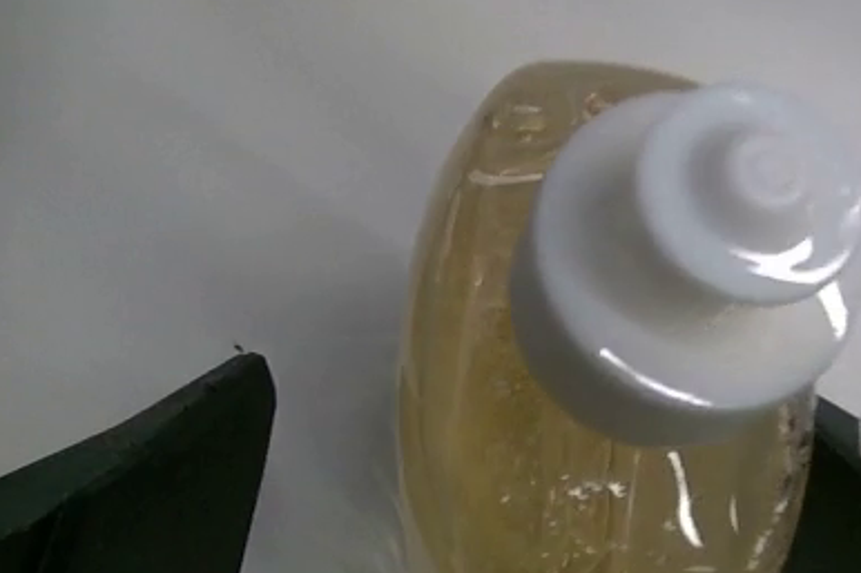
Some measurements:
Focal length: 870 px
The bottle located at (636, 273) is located 0.081 metres from the end effector's fingertips.
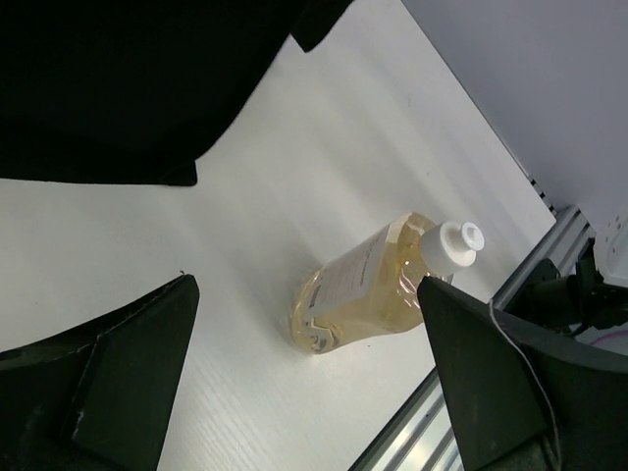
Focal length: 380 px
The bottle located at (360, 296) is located 0.116 metres from the end effector's fingertips.
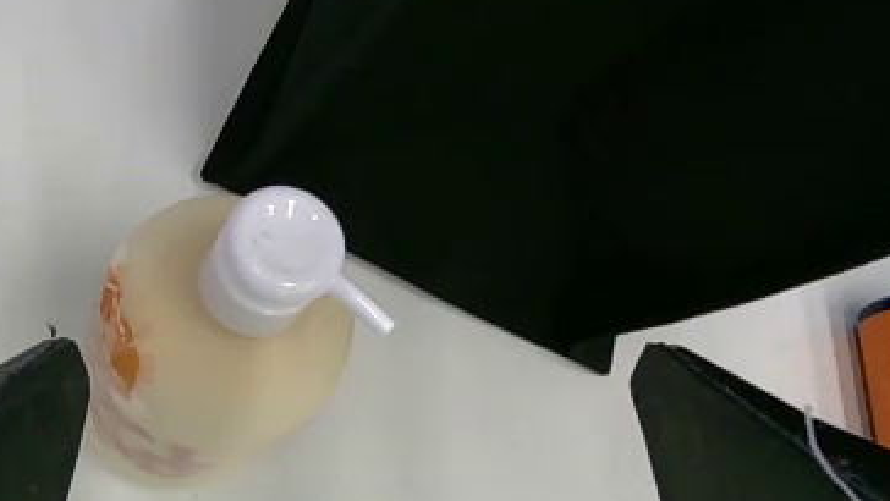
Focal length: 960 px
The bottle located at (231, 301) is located 0.101 metres from the end effector's fingertips.
